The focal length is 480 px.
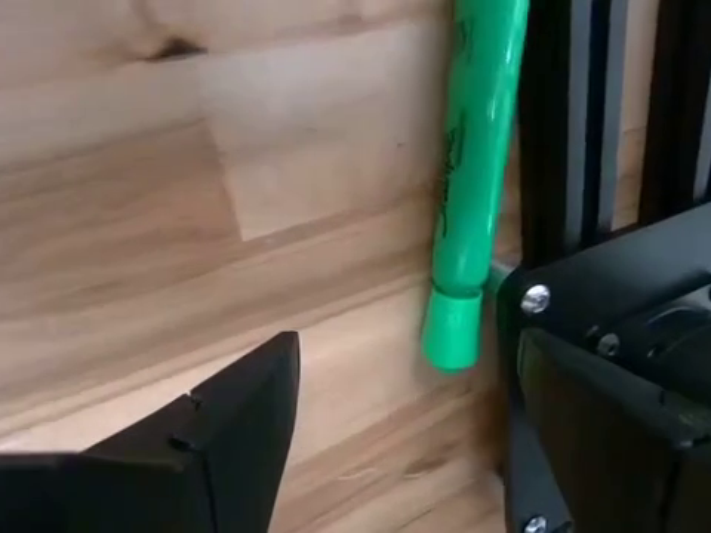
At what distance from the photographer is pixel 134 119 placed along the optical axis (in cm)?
10.7

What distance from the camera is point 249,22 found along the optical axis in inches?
4.29

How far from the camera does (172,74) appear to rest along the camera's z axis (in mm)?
107

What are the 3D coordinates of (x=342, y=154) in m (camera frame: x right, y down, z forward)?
(-0.003, -0.030, 0.129)

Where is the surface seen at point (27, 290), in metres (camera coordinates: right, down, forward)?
(-0.075, 0.006, 0.112)

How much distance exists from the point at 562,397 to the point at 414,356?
0.276 feet

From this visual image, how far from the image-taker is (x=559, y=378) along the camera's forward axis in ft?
0.280

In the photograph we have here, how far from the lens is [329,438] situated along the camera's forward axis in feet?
0.542

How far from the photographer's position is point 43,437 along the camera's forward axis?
0.412ft

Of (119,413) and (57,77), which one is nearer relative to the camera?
(57,77)

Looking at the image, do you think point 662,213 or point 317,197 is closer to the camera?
point 317,197

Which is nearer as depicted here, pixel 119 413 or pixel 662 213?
pixel 119 413

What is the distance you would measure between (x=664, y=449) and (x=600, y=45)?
0.113m

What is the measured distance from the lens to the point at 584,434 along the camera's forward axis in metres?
0.078

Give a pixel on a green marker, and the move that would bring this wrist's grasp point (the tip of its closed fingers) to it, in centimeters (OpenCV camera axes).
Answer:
[470,193], offset (1.8, -3.9, 2.2)

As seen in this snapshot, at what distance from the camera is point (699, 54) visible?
0.476ft

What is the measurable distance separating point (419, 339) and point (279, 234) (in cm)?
6.4

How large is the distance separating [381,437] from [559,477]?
0.316 feet
